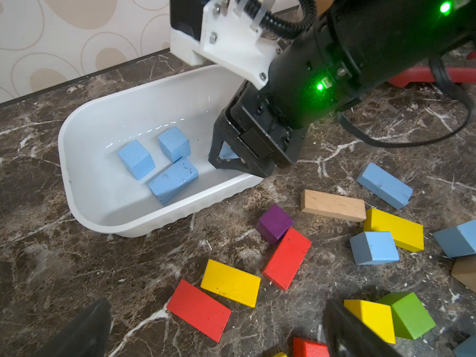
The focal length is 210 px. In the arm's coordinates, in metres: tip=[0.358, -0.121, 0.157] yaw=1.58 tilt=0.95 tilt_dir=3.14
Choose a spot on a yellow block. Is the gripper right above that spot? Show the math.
Yellow block: pixel (229, 282)
Going straight down, the gripper lands at: (216, 309)
Error right in the image ≈ 0.013 m
Error up in the image ≈ 0.023 m
Image right, in the arm's axes = (cos(yaw), sin(yaw)) = (cos(1.58), sin(1.58)) = (-0.009, 1.000)
Image up, in the arm's axes = (-sin(yaw), cos(yaw)) = (-1.000, -0.009)
Move = error right × image right + error up × image up = 0.013 × (-0.009, 1.000) + 0.023 × (-1.000, -0.009) = (-0.023, 0.013) m
Goal = tip + move = (0.358, -0.121) + (-0.023, 0.013) = (0.335, -0.108) m
Distance to move = √((-0.023)² + 0.013²) = 0.026 m
Lined up (within 0.02 m)? 0.026 ≥ 0.02, so no
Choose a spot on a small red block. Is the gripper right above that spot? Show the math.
Small red block: pixel (201, 311)
Going straight down, the gripper lands at: (216, 309)
Error right in the image ≈ -0.015 m
Error up in the image ≈ -0.002 m
Image right, in the arm's axes = (cos(yaw), sin(yaw)) = (cos(1.58), sin(1.58)) = (-0.009, 1.000)
Image up, in the arm's axes = (-sin(yaw), cos(yaw)) = (-1.000, -0.009)
Move = error right × image right + error up × image up = -0.015 × (-0.009, 1.000) + (-0.002) × (-1.000, -0.009) = (0.002, -0.015) m
Goal = tip + move = (0.358, -0.121) + (0.002, -0.015) = (0.360, -0.136) m
Distance to move = √(0.002² + (-0.015)²) = 0.015 m
Lined up (within 0.02 m)? 0.015 < 0.02, so yes
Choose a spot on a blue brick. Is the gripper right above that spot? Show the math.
Blue brick: pixel (383, 184)
Going straight down, the gripper lands at: (216, 309)
Error right in the image ≈ 0.219 m
Error up in the image ≈ 0.134 m
Image right, in the arm's axes = (cos(yaw), sin(yaw)) = (cos(1.58), sin(1.58)) = (-0.009, 1.000)
Image up, in the arm's axes = (-sin(yaw), cos(yaw)) = (-1.000, -0.009)
Move = error right × image right + error up × image up = 0.219 × (-0.009, 1.000) + 0.134 × (-1.000, -0.009) = (-0.136, 0.218) m
Goal = tip + move = (0.358, -0.121) + (-0.136, 0.218) = (0.222, 0.097) m
Distance to move = √((-0.136)² + 0.218²) = 0.257 m
Lined up (within 0.02 m)? 0.257 ≥ 0.02, so no
